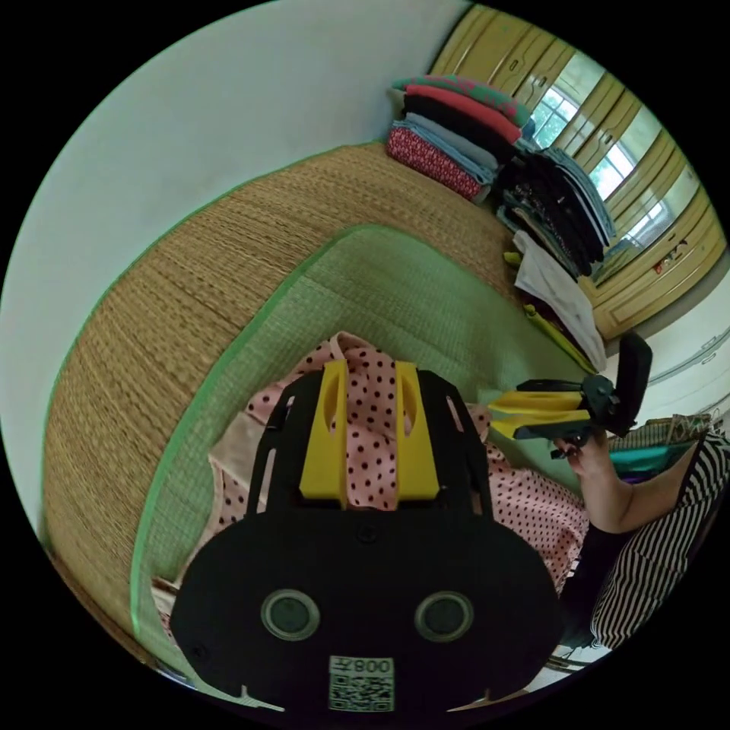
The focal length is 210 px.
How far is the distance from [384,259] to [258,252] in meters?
0.230

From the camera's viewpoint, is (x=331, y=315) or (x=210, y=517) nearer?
(x=210, y=517)

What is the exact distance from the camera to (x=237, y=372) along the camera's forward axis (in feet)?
0.801

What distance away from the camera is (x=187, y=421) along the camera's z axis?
0.676 ft

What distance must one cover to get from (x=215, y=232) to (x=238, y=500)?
459mm

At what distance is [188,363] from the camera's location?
228 mm

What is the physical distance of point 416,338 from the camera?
1.080ft

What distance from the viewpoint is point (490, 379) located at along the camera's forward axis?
0.346 meters

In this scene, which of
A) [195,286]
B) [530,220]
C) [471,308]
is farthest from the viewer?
[530,220]

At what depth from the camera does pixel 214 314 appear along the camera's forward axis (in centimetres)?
25.7

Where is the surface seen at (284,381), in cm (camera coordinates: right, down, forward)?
(-9.5, 1.1, 22.9)

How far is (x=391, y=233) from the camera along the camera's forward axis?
0.406 metres

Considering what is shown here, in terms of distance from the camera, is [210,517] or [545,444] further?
[545,444]

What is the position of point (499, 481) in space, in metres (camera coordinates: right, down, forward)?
(0.201, 0.168, 0.264)

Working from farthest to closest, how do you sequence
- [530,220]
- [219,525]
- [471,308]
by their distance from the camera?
1. [530,220]
2. [471,308]
3. [219,525]

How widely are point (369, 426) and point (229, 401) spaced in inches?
7.03

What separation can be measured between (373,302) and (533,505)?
46.9cm

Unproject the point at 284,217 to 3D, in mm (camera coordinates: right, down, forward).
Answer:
(-173, -316, 354)

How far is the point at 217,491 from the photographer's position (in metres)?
0.192

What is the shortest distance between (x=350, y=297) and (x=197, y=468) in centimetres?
32.1

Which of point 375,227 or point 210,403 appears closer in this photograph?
point 210,403

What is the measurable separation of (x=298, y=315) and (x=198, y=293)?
0.174 metres

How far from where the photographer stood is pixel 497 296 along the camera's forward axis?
1.435ft
